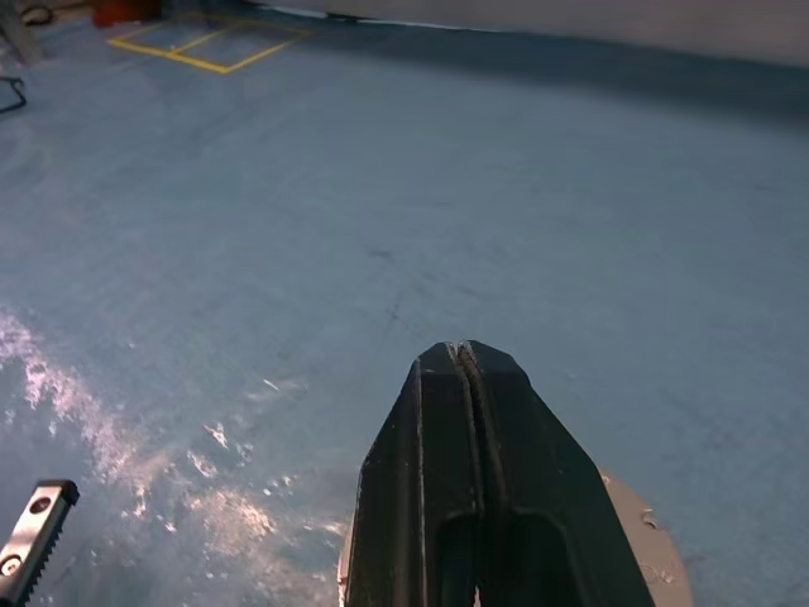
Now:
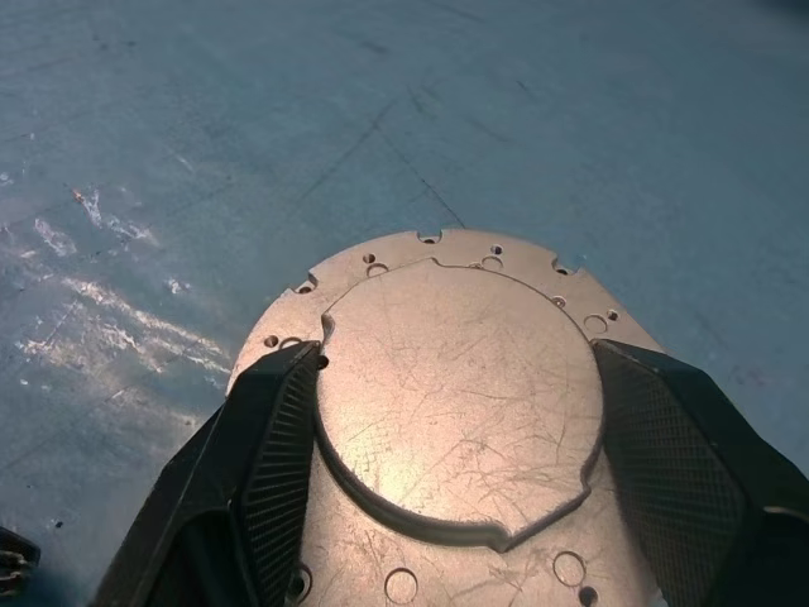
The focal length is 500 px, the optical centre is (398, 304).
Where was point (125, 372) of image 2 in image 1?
[270, 551]
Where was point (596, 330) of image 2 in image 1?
hidden
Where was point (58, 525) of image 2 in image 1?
out of view
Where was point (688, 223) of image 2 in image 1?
[648, 322]
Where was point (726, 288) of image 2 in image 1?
[690, 369]
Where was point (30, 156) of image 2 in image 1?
[172, 409]
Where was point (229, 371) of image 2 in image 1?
[338, 531]
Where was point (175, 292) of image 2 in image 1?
[288, 484]
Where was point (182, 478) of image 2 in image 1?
on the gripper
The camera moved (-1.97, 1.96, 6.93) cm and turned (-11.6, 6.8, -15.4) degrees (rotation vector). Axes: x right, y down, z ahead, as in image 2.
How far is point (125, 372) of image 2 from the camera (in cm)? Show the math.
In image 1: (270, 551)
Lens distortion: small
Without the rotation = (270, 551) rotated by (11.6, -6.8, 15.4) degrees = (169, 396)
Disparity in x = 169 − 125 = 44 px
Pixels from centre = 169 − 398 = -229 px
Depth = (focal length × move right − pixels from centre × move ahead) / disparity = (500 × (-1.97) − (-229) × 6.93) / 44 = (-985 − (-1586.97)) / 44 = 601.97 / 44 = 13.7 cm
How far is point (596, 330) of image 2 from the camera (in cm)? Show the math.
In image 1: hidden, so can't triangulate
Depth by eye ≈ 11.2 cm
